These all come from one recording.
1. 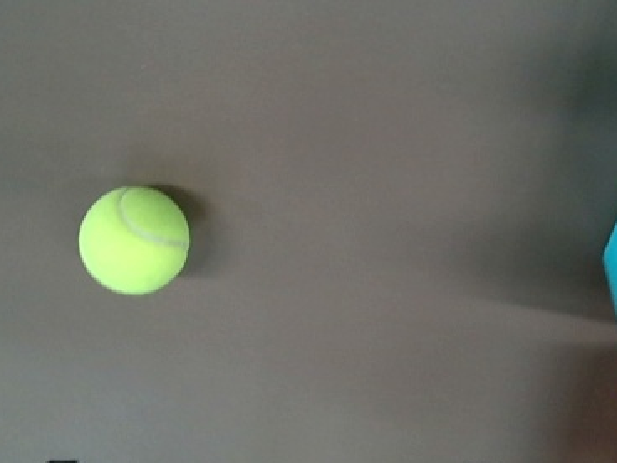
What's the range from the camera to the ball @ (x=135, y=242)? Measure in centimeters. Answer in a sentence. The distance from the camera to the ball @ (x=135, y=242) comes out to 37.4 centimetres.
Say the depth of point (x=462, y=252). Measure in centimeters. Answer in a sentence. The range from the camera to point (x=462, y=252) is 40.9 centimetres.
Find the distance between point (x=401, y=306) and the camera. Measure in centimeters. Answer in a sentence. From where the picture was taken, point (x=401, y=306) is about 43.2 centimetres away.
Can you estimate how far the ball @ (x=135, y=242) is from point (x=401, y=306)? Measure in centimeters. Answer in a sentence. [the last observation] The real-world distance between point (x=401, y=306) and the ball @ (x=135, y=242) is approximately 17.7 centimetres.
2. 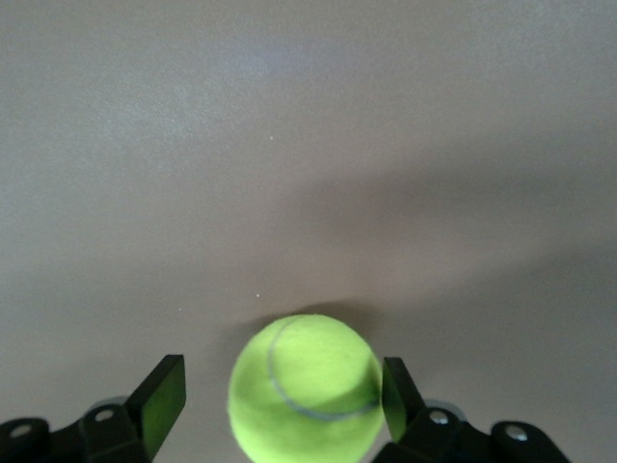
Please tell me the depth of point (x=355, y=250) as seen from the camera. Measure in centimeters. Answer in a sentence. In camera coordinates, point (x=355, y=250) has a depth of 17.0 centimetres.
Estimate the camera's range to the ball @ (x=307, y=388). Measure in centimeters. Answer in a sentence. Relative to the camera, the ball @ (x=307, y=388) sits at a depth of 13.3 centimetres.
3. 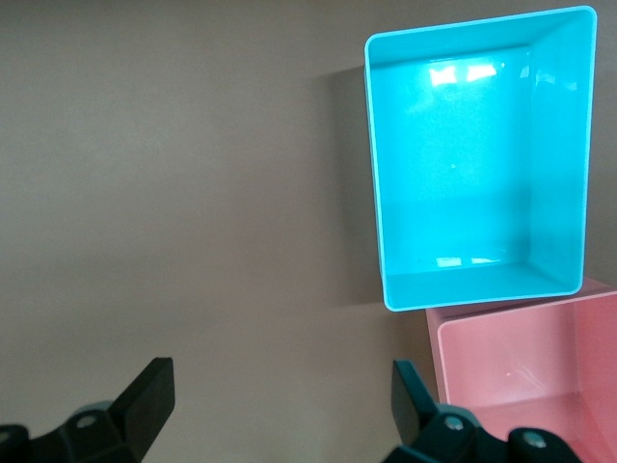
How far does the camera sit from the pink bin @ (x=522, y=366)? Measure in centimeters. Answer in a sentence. The pink bin @ (x=522, y=366) lies at roughly 57.8 centimetres from the camera.
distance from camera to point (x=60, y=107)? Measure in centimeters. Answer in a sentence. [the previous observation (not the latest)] The depth of point (x=60, y=107) is 16.7 centimetres.
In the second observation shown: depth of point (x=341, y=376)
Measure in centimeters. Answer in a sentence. The z-distance from the camera to point (x=341, y=376) is 13.7 centimetres.
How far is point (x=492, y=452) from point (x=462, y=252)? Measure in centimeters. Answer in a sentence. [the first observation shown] As the crow flies, point (x=492, y=452) to point (x=462, y=252) is 16.8 centimetres.
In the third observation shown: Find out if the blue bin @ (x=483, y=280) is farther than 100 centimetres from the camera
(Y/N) N
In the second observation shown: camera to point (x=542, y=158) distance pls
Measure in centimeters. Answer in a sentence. The scene depth at point (x=542, y=158) is 15.6 centimetres.
